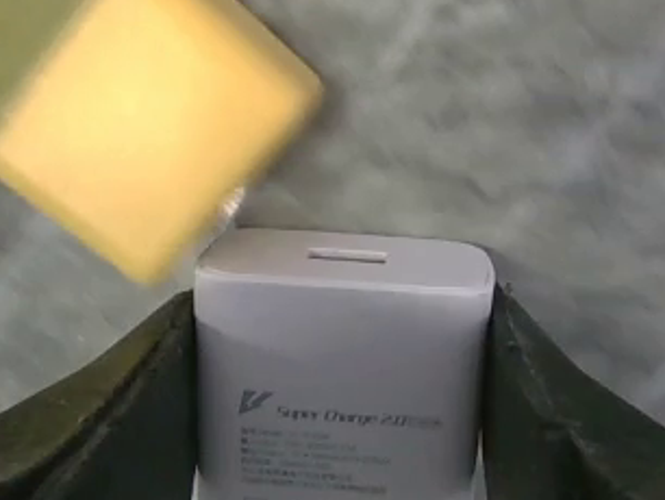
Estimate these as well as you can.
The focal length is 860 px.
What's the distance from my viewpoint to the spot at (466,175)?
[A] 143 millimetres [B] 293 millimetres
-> A
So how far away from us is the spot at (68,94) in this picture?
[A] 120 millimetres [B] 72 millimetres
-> A
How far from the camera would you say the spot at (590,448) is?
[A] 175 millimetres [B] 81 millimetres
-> B
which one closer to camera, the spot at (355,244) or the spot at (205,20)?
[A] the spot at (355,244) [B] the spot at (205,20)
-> B
